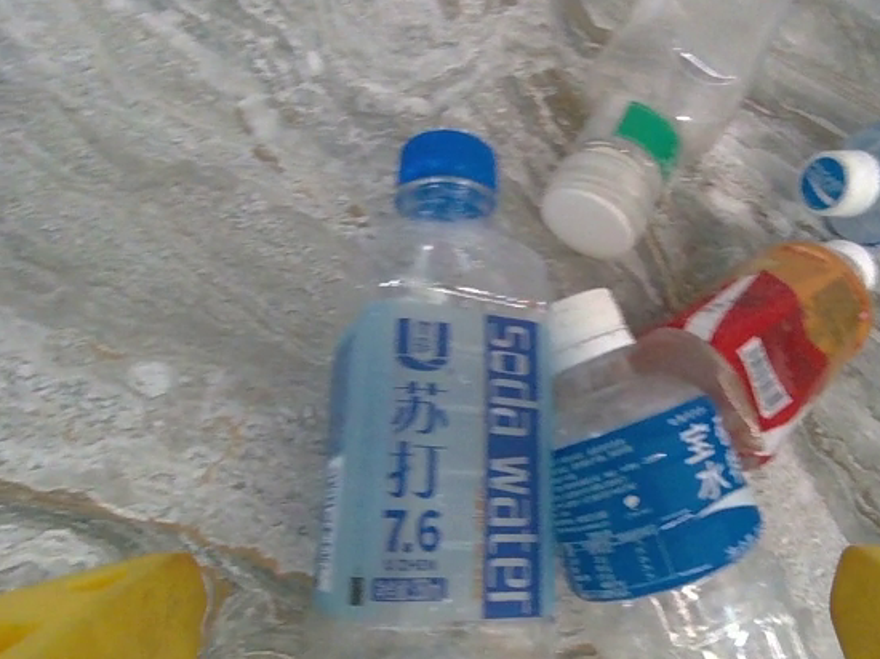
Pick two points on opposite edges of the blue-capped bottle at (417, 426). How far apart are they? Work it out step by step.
True size ≈ 5.7 cm
Edge pixels: (330, 422), (548, 434)
Size in pixels = sqrt((548 - 330)^2 + (434 - 422)^2) = 218 px
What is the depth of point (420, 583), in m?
0.140
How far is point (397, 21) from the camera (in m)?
0.249
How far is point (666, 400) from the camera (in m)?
0.180
